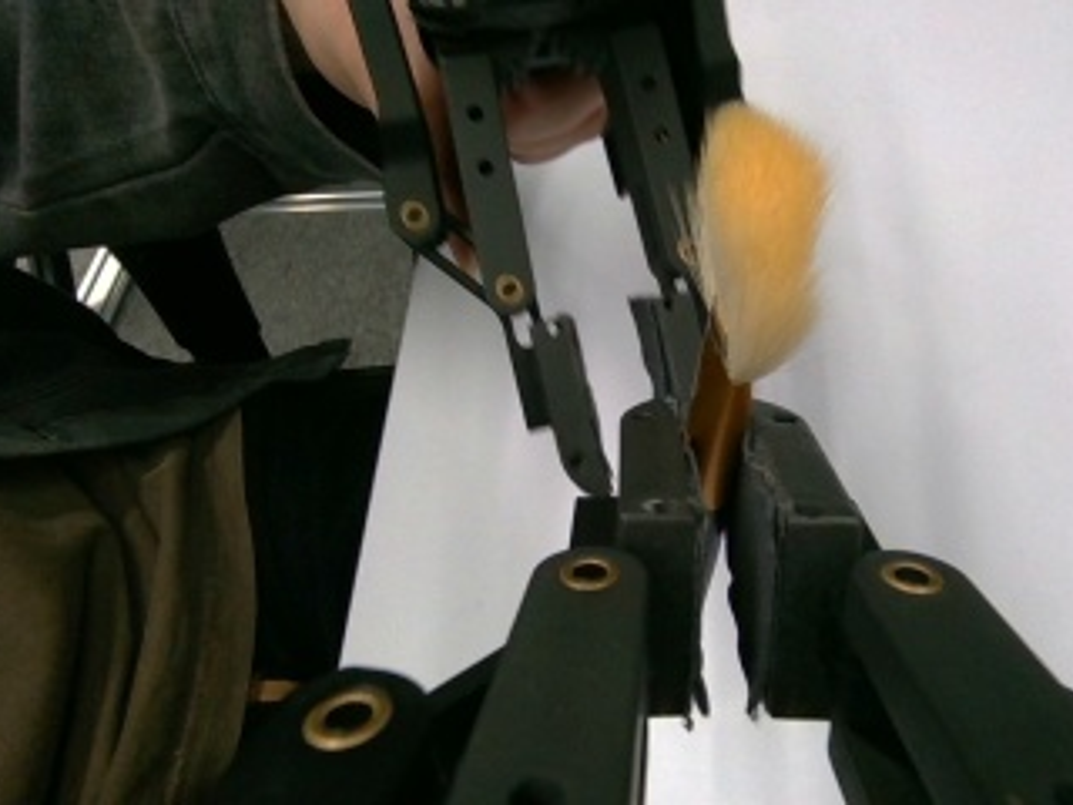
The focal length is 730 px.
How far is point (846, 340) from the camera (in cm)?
29.1
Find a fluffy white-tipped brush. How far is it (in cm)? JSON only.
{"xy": [766, 186], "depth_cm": 8.1}
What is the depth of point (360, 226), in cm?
123.2
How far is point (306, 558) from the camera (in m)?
0.377
